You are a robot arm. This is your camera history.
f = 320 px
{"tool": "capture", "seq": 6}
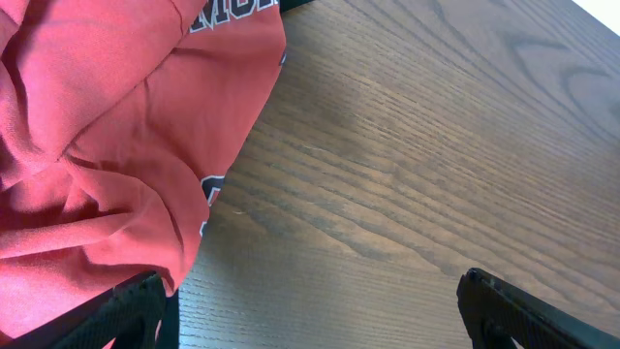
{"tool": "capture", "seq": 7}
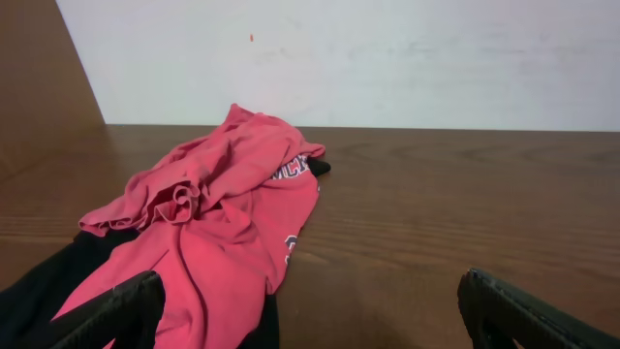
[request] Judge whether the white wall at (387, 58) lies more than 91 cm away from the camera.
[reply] No
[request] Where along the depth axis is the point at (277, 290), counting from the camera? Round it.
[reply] 30 cm
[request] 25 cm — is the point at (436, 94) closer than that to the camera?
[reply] No
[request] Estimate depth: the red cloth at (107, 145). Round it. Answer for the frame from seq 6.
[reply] 15 cm
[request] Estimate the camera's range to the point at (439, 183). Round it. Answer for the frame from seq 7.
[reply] 44 cm
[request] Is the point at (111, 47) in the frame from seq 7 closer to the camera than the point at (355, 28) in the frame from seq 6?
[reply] No
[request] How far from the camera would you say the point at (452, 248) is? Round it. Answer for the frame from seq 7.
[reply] 33 cm
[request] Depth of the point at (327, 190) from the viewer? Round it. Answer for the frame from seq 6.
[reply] 24 cm
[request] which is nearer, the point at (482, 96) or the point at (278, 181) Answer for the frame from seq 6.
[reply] The point at (278, 181)
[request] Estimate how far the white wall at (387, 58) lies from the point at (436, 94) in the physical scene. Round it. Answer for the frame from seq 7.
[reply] 11 cm
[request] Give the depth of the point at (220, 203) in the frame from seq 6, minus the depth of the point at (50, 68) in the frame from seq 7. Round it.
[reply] -36 cm
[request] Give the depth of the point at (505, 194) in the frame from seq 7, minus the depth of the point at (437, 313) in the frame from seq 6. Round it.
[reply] 14 cm
